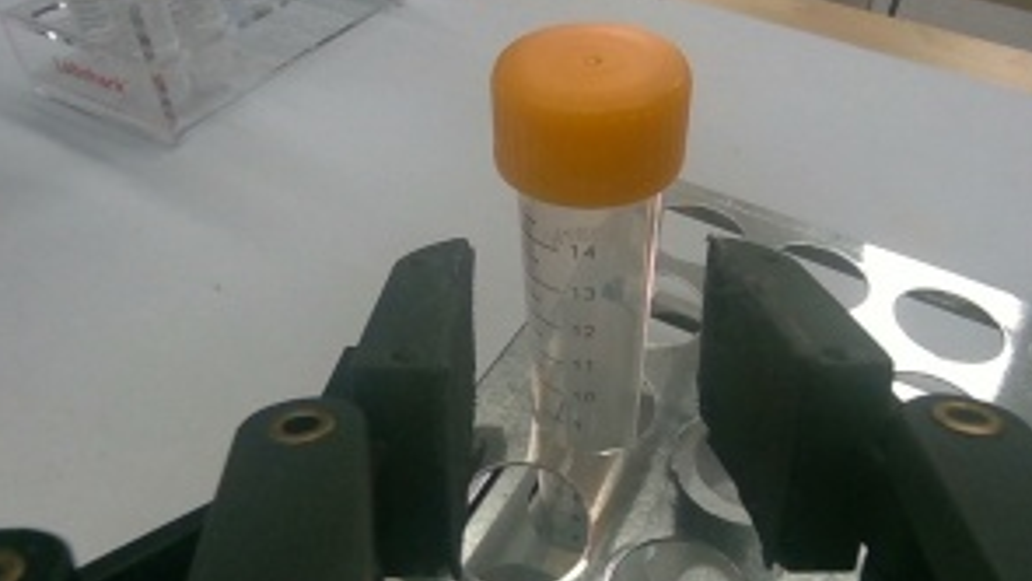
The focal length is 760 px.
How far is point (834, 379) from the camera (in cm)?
7.4
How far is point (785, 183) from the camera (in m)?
0.285
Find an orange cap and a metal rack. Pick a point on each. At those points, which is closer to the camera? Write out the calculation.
Orange cap: at (589, 120), depth ≈ 7.3 cm
Metal rack: at (1023, 365), depth ≈ 12.5 cm
Depths: 7.3 < 12.5
Closer to the camera: orange cap
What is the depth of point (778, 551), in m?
0.081
